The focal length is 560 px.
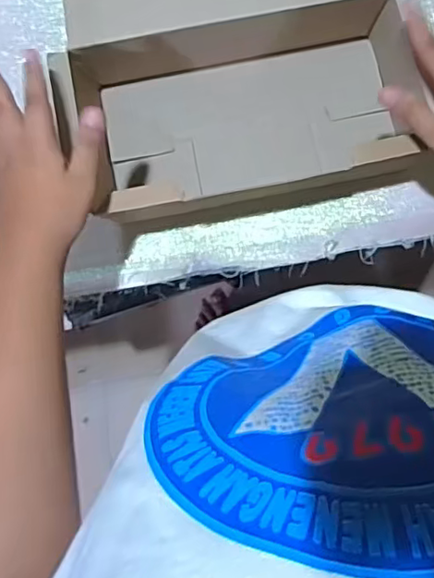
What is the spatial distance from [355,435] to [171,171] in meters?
0.360

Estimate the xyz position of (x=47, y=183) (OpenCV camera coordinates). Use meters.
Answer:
(-0.112, -0.072, 0.378)

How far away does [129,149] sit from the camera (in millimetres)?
524

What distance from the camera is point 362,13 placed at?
0.490 m

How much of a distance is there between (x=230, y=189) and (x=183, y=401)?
0.950 ft

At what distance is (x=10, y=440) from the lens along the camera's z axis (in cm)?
37.0

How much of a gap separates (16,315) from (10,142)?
11.8 centimetres

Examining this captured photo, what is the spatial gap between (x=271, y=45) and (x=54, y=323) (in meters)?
0.319

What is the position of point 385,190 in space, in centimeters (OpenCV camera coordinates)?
(15.8, -9.3, 51.2)

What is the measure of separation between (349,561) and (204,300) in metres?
1.107

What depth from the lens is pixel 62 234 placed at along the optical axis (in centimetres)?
38.9

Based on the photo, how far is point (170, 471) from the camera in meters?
0.221

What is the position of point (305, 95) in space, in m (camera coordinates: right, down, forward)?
(0.085, -0.186, 0.512)

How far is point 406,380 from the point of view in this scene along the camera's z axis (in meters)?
0.247

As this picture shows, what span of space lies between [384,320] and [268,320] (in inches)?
3.02

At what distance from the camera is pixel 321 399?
253 millimetres

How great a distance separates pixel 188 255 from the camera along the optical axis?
532mm

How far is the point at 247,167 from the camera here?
1.695 ft
